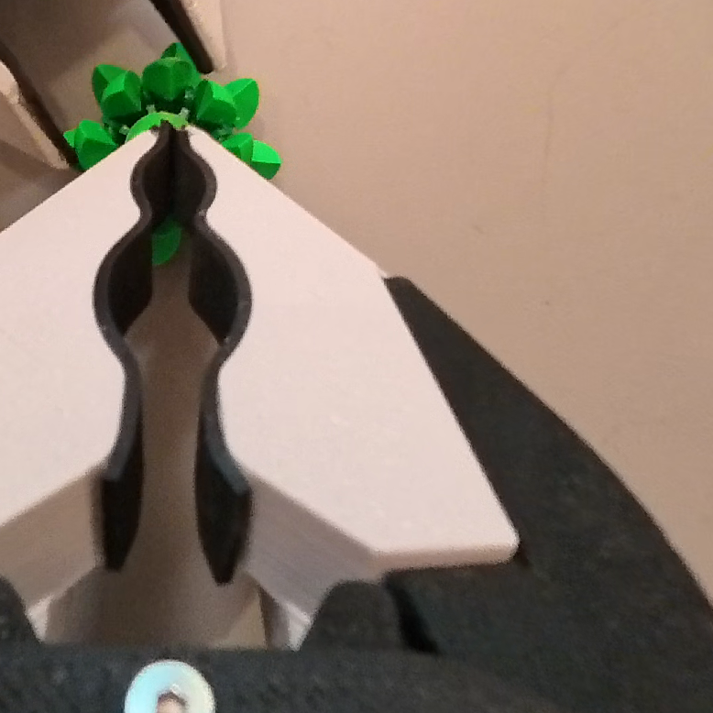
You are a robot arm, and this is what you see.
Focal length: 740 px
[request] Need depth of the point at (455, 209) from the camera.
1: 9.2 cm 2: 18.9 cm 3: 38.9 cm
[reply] 2
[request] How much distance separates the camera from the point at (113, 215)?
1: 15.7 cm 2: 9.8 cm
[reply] 2
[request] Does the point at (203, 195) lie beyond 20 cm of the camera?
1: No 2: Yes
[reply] 1
